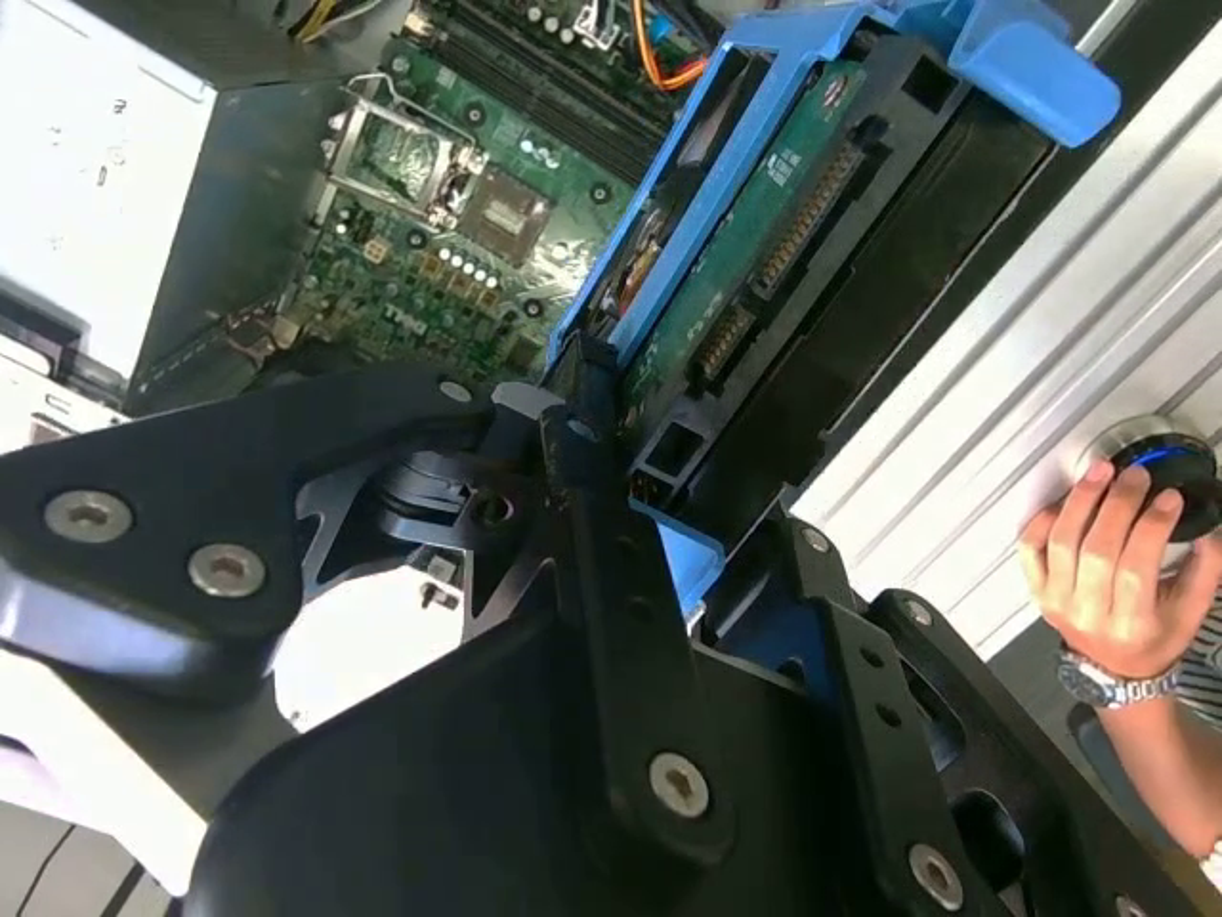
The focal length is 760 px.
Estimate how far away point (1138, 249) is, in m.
0.409
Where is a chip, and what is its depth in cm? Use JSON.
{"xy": [506, 214], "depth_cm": 41.0}
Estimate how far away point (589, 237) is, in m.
0.416
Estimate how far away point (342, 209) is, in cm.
40.8
